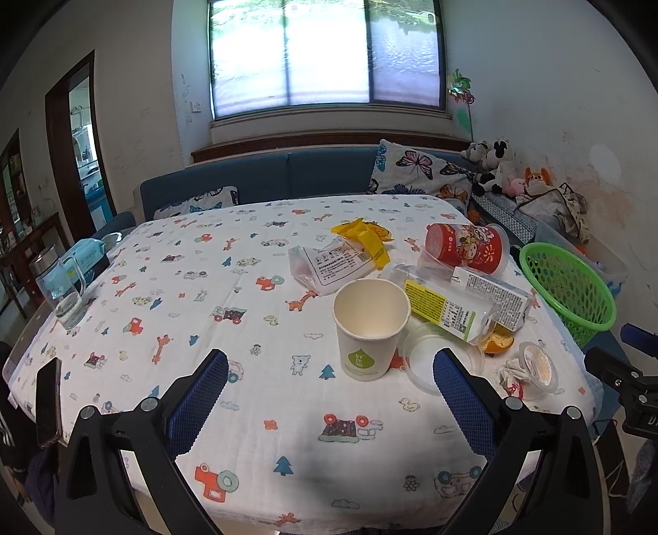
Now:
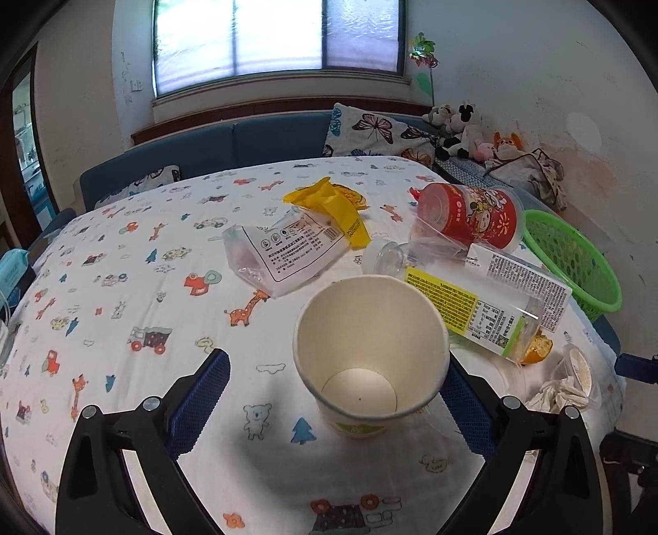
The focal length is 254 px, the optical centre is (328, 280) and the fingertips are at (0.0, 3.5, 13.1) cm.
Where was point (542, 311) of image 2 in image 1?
[501, 313]
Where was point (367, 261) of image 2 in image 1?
[383, 276]
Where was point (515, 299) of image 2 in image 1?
[480, 304]
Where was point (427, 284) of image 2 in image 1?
[417, 290]
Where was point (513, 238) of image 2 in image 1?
[499, 265]
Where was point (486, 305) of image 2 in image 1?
[451, 303]
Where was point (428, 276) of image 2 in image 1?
[418, 285]
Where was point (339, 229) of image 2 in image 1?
[369, 254]
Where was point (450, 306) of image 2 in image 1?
[430, 305]
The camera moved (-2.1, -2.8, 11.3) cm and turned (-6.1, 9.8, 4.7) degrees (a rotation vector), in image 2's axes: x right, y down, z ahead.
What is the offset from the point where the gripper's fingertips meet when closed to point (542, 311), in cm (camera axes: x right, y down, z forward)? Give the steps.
Same point in image 1: (501, 313)
Lens distortion: too large to triangulate
Depth by eye ≈ 15.3 cm
Right of the camera ≈ 17.7 cm
Down from the camera ≈ 2.6 cm
Offset = (right, down, depth) - fingertips = (17.7, 2.6, 15.3) - (0.0, 3.5, 13.1) = (17.7, -0.9, 2.2) cm
Between the fingers? no
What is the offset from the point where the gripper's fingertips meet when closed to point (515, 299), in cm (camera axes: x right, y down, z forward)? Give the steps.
Same point in image 1: (480, 304)
Lens distortion: too large to triangulate
Depth by eye ≈ 14.8 cm
Right of the camera ≈ 13.6 cm
Down from the camera ≈ 1.4 cm
Offset = (right, down, depth) - fingertips = (13.6, 1.4, 14.8) - (0.0, 3.5, 13.1) = (13.6, -2.1, 1.7) cm
Between the fingers? no
